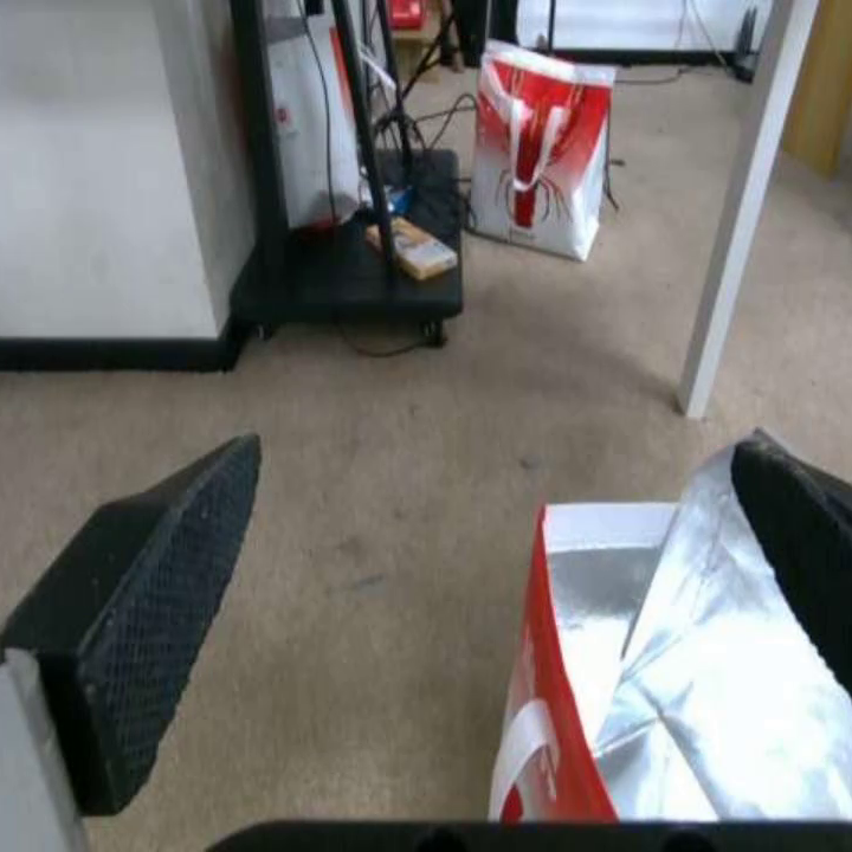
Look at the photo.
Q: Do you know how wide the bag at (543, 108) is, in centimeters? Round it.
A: About 29 centimeters.
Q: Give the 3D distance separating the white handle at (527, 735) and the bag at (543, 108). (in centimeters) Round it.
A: About 112 centimeters, straight-line.
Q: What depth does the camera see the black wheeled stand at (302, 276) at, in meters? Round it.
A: Depth: 1.07 meters.
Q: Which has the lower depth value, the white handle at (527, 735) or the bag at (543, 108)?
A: Going with the white handle.
